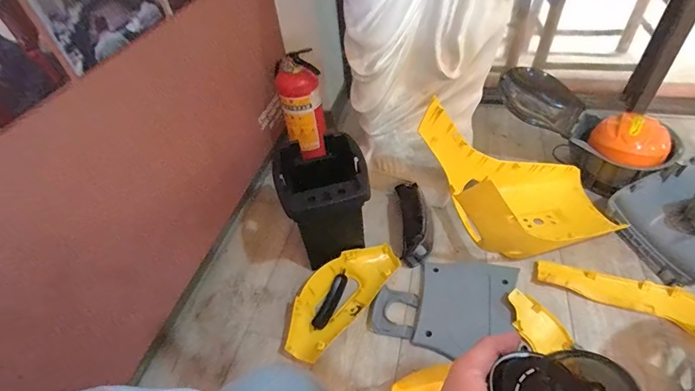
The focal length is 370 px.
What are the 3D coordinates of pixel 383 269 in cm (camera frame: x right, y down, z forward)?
(9.8, 20.4, 102.7)

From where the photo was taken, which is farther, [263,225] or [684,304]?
[263,225]

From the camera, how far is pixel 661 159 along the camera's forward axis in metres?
1.040

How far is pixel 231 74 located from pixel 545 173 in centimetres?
99.9

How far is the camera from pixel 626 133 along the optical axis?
1081 mm

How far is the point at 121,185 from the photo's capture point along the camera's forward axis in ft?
2.396

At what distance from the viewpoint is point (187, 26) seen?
86.3cm

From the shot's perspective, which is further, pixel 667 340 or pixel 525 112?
pixel 525 112

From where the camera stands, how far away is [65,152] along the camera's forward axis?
588 millimetres

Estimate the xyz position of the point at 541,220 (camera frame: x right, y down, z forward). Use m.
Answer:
(0.583, 0.075, 1.124)

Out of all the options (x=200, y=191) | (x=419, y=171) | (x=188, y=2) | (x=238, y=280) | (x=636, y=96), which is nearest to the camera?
(x=188, y=2)

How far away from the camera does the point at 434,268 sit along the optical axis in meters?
1.039

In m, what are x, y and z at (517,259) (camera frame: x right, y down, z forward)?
(0.462, 0.174, 1.015)

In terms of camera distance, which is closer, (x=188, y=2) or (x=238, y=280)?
(x=188, y=2)

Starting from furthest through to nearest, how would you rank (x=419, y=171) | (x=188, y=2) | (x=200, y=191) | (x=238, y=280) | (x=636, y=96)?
(x=636, y=96) → (x=419, y=171) → (x=238, y=280) → (x=200, y=191) → (x=188, y=2)

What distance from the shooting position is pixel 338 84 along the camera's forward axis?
1534mm

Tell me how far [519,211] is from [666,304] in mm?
401

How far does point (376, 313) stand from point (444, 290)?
19.8 centimetres

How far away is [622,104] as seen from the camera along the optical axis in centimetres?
141.4

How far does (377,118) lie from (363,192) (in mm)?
431

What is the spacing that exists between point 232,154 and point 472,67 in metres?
0.744

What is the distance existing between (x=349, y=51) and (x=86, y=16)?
592 millimetres

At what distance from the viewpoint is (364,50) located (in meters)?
0.959
